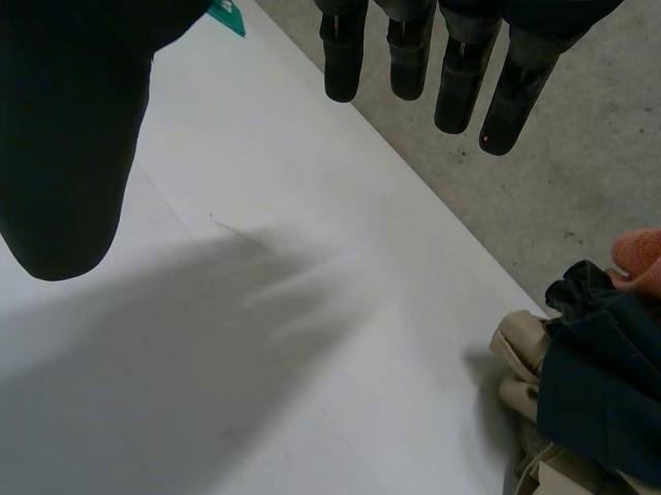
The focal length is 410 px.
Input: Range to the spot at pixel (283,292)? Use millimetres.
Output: I'd estimate 237 millimetres.
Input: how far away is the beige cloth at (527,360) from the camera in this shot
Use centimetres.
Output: The depth is 27.4 centimetres.
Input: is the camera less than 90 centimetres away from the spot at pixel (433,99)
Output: yep
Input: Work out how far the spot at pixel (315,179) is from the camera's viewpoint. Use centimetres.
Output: The depth is 37.5 centimetres.
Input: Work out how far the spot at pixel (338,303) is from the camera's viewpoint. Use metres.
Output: It's 0.265 metres away.
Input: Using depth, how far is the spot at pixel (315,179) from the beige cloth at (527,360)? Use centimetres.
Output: My estimate is 22.5 centimetres.
